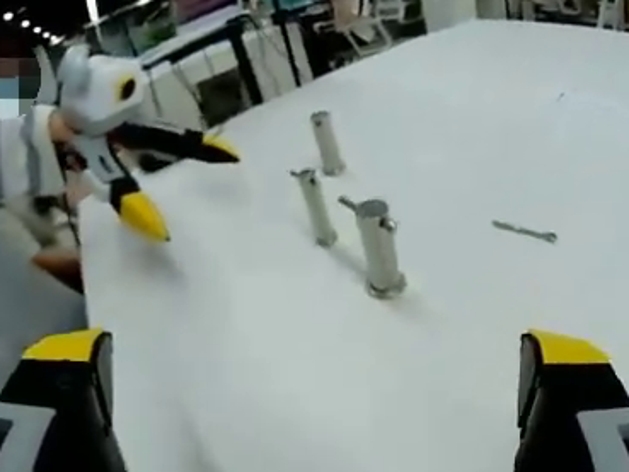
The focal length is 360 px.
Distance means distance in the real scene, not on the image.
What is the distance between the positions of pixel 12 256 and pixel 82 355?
280mm

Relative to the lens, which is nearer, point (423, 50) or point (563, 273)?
point (563, 273)

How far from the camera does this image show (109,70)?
257mm

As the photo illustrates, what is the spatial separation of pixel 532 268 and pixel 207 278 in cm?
24.6

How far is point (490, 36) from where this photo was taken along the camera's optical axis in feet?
2.312

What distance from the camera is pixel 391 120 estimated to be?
1.463 feet

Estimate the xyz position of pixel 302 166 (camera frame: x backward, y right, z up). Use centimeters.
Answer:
(-40.7, -1.3, 8.0)

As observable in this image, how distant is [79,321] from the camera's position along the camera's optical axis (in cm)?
28.5

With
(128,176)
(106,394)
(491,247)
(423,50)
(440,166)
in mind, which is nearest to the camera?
(106,394)

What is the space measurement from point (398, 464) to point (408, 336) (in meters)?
0.078

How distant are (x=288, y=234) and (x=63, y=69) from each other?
9.99 inches

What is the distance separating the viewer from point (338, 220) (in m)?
0.310

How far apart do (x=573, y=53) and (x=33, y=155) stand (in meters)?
0.876

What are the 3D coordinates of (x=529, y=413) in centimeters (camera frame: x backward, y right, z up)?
(-7.5, 5.6, -4.9)

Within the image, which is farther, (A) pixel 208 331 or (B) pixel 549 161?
(B) pixel 549 161

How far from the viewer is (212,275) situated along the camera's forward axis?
0.962 ft

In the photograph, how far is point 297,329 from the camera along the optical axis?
0.229m

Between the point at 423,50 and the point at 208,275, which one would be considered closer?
the point at 208,275

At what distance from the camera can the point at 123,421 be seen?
19.1 centimetres

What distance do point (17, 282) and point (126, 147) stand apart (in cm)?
18.2

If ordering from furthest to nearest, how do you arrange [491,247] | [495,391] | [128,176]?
1. [128,176]
2. [491,247]
3. [495,391]

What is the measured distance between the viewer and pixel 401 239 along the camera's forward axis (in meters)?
0.270

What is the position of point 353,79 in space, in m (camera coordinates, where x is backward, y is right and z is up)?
(-0.642, 0.077, 0.297)
